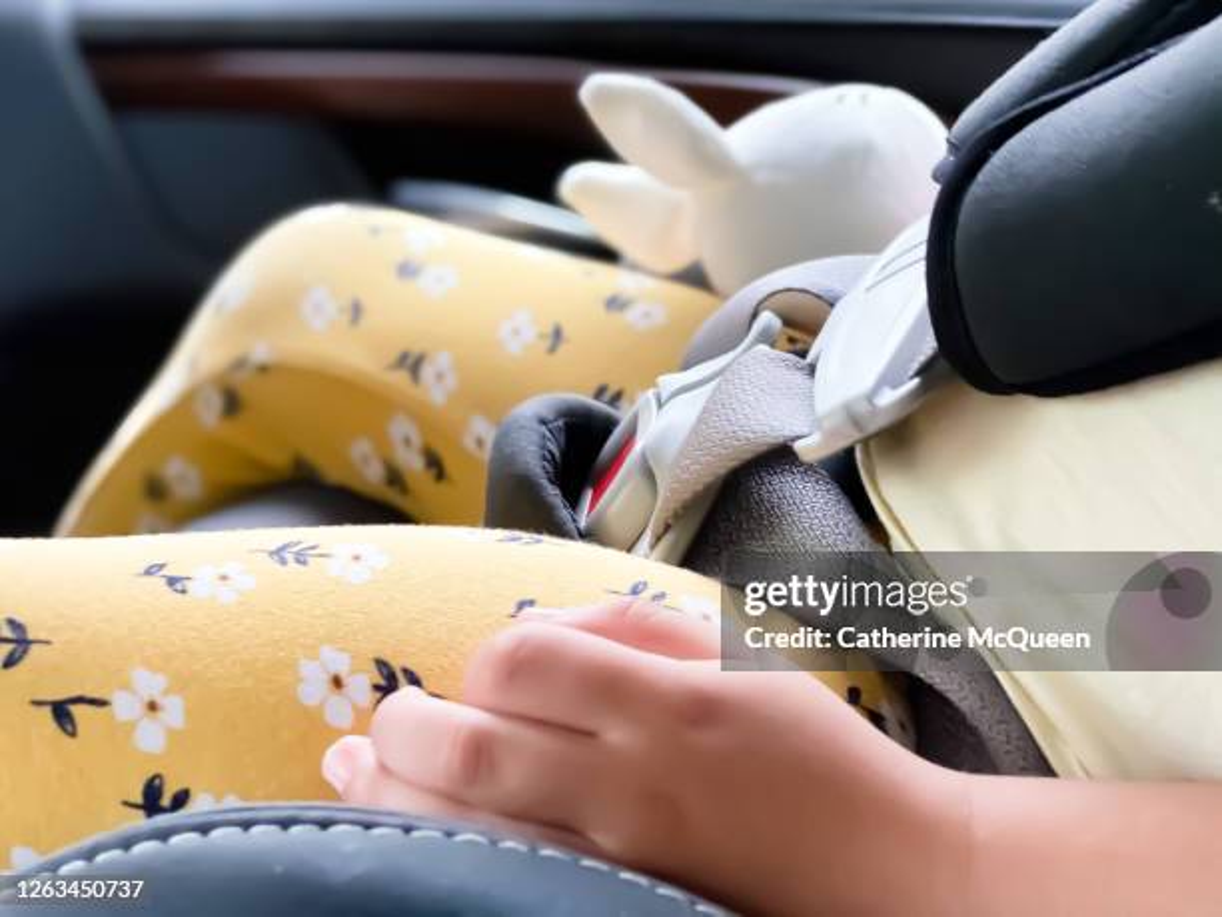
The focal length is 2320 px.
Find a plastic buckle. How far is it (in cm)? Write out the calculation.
Position in the image: (873, 352)
Edges: (817, 460), (927, 220)
Size in the image = √((927 − 817)² + (460 − 220)²) = 264 px
True size ≈ 6.5 cm
Distance from the camera = focal length × true size ÷ size in the image = 2320 × 6.5 ÷ 264 = 57.1 cm
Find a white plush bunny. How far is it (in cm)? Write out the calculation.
Position in the image: (751, 178)
Edges: (560, 186), (931, 170)
Size in the image = √((931 − 560)² + (186 − 170)²) = 371 px
True size ≈ 11.9 cm
Distance from the camera = focal length × true size ÷ size in the image = 2320 × 11.9 ÷ 371 = 74.4 cm
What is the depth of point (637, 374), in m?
0.738
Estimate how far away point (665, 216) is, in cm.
77.6
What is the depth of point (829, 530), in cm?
57.6
